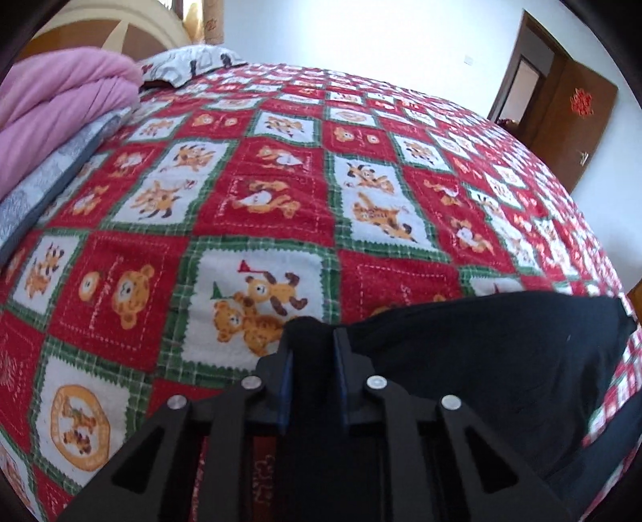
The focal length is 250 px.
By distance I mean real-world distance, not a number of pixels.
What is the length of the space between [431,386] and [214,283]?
0.419 ft

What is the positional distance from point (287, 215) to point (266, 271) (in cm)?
5.1

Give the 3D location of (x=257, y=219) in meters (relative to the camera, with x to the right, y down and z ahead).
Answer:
(-0.038, -0.037, 0.160)

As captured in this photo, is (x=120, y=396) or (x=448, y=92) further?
(x=448, y=92)

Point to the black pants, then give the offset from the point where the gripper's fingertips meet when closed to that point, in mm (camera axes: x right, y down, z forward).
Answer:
(481, 353), offset (105, 15, -9)

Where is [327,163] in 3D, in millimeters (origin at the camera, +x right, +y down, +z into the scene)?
(13, -111, 229)

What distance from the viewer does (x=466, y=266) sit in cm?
17.1

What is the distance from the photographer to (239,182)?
186 mm

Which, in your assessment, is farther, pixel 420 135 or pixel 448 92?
pixel 448 92

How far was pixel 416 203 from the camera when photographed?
0.213 m

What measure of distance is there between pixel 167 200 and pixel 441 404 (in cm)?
21.2

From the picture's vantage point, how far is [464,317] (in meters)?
0.133

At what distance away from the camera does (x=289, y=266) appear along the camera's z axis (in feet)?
0.459

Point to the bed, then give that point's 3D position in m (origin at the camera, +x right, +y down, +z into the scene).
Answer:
[261, 169], at (-0.047, -0.094, 0.203)

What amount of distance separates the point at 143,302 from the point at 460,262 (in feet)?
0.733

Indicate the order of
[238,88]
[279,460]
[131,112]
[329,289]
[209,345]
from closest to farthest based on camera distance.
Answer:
[279,460]
[209,345]
[329,289]
[131,112]
[238,88]

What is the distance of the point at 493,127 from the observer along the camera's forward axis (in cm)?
82.6

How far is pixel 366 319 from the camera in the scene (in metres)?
0.127

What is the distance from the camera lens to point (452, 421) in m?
0.054
